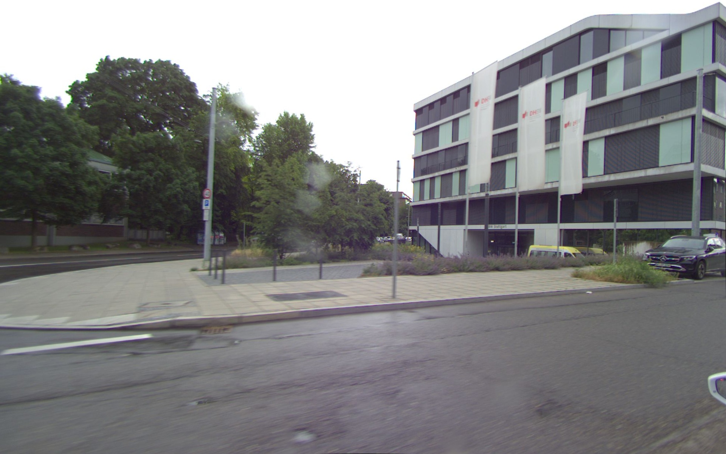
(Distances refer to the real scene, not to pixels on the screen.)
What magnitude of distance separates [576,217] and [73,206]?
135 ft

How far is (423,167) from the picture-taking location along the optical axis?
2197 inches

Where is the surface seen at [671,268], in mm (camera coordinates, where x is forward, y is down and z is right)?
(14669, 1450, 12037)

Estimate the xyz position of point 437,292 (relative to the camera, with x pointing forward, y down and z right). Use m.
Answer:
(9.93, 1.60, 1.91)

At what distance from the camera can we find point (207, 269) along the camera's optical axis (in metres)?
16.0

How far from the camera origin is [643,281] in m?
12.2

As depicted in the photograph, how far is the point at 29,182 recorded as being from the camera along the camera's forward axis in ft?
75.3

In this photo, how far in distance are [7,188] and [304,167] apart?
3001 centimetres

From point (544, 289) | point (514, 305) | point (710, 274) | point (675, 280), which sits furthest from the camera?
point (710, 274)

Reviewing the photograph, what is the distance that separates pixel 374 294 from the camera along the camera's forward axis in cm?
919

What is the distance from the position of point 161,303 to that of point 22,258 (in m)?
21.0

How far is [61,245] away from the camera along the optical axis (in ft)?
101

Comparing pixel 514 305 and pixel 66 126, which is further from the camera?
pixel 66 126

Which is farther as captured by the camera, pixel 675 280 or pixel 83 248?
pixel 83 248

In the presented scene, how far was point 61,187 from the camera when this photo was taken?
2472 cm

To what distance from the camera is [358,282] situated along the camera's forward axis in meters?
11.4

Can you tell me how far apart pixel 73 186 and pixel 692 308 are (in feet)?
106

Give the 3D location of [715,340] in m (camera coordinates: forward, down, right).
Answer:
(5.91, 1.69, 5.56)

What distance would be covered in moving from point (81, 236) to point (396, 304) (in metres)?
36.7

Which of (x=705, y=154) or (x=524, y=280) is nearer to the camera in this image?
(x=524, y=280)

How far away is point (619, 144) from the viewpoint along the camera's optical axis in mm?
29551

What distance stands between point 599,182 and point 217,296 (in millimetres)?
33635

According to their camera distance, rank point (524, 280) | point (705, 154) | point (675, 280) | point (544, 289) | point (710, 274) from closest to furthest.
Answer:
1. point (544, 289)
2. point (524, 280)
3. point (675, 280)
4. point (710, 274)
5. point (705, 154)
